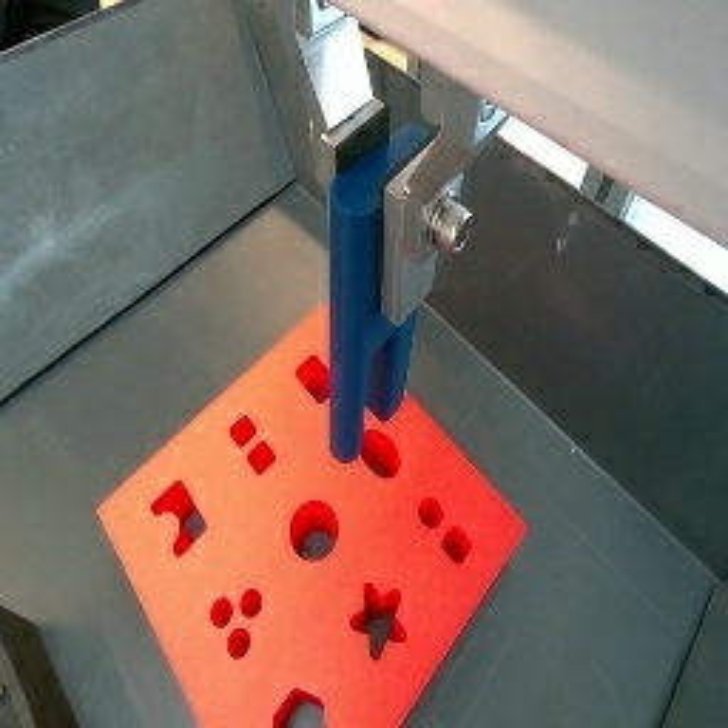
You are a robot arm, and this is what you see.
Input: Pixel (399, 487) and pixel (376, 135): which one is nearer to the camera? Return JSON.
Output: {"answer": "pixel (376, 135)"}
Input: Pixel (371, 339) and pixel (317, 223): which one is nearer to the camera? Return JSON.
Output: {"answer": "pixel (371, 339)"}
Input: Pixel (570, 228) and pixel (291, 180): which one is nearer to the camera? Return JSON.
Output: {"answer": "pixel (570, 228)"}
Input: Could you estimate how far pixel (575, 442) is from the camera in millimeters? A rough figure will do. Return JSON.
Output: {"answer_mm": 416}
